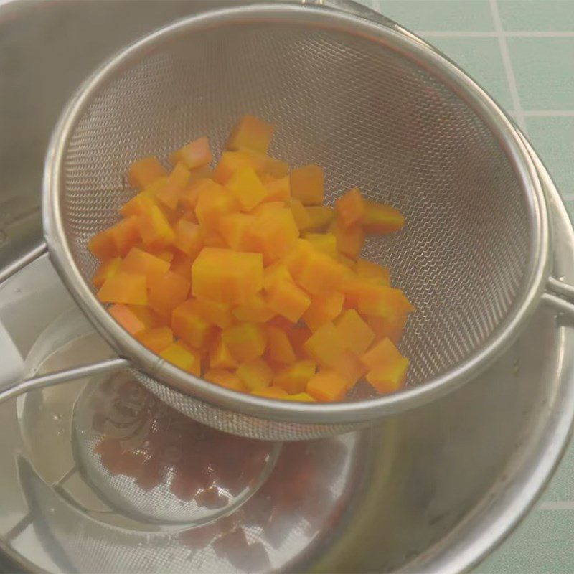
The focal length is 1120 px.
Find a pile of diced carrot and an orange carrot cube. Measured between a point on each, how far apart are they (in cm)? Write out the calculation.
Pile of diced carrot: pixel (255, 274), depth ≈ 33.8 cm
Orange carrot cube: pixel (227, 275), depth ≈ 33.4 cm
Difference across the image ≈ 0.8 cm
Depth difference = 33.8 - 33.4 = 0.4 cm
Total distance = √(difference across the image² + depth difference²) = √(0.8² + 0.4²) = 0.9 cm
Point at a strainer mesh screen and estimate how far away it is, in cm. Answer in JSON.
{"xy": [353, 148], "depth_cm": 39.4}
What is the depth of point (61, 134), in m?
0.340
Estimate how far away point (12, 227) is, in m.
0.402
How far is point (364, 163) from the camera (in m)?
0.394
